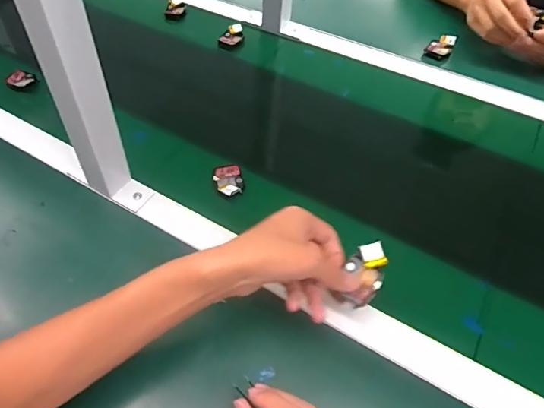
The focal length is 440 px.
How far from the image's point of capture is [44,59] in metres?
0.368

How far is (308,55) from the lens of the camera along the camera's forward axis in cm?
73.0

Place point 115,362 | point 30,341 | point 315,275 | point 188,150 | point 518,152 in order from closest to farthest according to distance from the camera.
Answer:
point 30,341 → point 115,362 → point 315,275 → point 188,150 → point 518,152

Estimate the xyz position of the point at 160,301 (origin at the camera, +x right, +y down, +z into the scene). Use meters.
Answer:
(-0.091, 0.079, 0.350)

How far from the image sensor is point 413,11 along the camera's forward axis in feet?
3.090

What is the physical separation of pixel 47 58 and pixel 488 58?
28.24 inches

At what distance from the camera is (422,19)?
937 mm

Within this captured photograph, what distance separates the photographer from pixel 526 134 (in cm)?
108.5

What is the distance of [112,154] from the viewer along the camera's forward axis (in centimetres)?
49.4

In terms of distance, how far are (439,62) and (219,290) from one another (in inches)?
22.63

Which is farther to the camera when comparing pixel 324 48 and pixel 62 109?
pixel 324 48

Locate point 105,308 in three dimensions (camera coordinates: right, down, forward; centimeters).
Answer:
(-13.1, 8.2, 33.7)

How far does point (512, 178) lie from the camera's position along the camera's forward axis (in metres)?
1.142

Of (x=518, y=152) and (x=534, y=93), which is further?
(x=518, y=152)

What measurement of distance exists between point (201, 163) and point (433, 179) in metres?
0.771

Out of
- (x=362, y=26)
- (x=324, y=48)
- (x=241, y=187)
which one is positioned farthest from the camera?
(x=362, y=26)

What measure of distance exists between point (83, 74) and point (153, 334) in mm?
251

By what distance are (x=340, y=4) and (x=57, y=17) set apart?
0.727 meters

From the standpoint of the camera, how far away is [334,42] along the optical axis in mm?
758

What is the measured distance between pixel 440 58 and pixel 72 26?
590 millimetres

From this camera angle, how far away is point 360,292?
421 mm

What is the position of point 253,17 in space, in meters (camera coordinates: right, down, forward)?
(-0.035, -0.341, 0.779)

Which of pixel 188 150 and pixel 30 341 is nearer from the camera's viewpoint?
pixel 30 341
